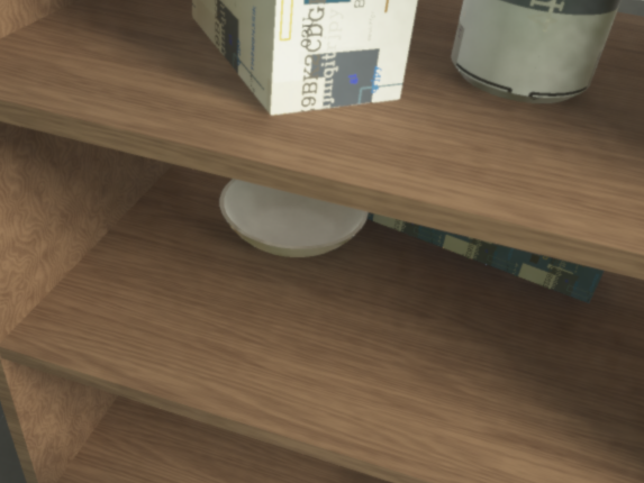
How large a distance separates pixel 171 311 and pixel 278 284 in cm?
7.4

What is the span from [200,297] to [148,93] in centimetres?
17.2

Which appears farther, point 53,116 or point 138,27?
point 138,27

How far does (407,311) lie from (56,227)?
23.1 cm

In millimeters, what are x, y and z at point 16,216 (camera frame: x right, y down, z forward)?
(-172, -14, 369)

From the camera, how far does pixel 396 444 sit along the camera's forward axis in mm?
354

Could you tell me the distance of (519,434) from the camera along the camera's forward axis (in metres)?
0.37

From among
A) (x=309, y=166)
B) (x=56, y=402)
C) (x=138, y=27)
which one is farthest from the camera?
(x=56, y=402)

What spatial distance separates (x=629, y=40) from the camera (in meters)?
0.41

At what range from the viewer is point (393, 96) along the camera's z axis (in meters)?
0.31

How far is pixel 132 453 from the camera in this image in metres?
0.52

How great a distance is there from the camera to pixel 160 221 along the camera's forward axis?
0.49 metres

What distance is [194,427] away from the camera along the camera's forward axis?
54.4 cm

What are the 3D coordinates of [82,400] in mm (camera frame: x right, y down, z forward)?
(-183, 122, 501)

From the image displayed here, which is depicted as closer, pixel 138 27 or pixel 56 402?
pixel 138 27

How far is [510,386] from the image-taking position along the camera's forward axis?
39.3 cm

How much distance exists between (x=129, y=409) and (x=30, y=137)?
0.27 metres
